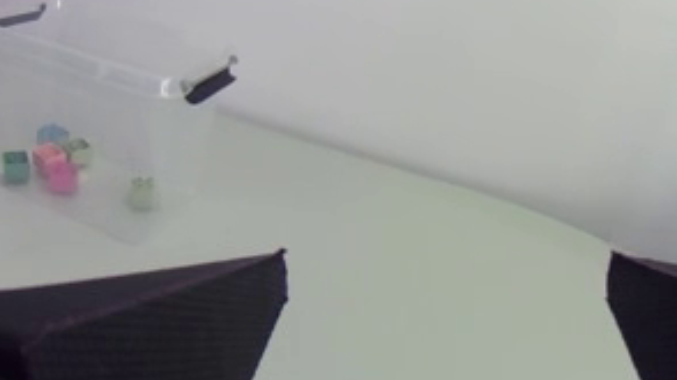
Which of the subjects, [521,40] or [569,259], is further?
[521,40]

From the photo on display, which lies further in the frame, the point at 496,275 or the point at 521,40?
the point at 521,40

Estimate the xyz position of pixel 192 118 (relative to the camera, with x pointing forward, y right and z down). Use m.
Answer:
(0.491, -0.143, -0.065)

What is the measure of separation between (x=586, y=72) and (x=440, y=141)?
0.255 meters

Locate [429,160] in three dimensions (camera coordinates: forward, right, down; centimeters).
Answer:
(83.2, 14.6, -4.8)

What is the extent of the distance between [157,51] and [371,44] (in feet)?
1.119

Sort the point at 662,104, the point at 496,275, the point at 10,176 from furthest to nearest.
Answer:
1. the point at 662,104
2. the point at 496,275
3. the point at 10,176

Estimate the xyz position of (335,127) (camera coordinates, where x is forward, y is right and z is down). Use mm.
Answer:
(840, -6, -99)

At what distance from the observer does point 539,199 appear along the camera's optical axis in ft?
2.703

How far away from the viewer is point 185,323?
0.074 m

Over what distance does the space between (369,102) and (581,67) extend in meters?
0.337

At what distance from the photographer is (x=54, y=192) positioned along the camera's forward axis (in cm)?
50.6

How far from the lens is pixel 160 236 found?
0.518 metres

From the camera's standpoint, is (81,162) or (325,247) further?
(325,247)

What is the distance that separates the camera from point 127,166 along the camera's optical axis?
459mm

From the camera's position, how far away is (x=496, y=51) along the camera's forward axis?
2.436 feet

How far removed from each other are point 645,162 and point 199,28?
0.778 m

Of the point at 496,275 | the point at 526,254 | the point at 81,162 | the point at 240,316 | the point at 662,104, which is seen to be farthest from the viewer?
the point at 662,104

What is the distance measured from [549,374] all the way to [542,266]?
0.217 meters

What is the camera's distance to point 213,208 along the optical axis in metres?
0.589

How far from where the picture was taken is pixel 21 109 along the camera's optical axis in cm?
45.5

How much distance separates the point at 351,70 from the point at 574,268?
1.453ft

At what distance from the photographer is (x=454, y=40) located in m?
0.749
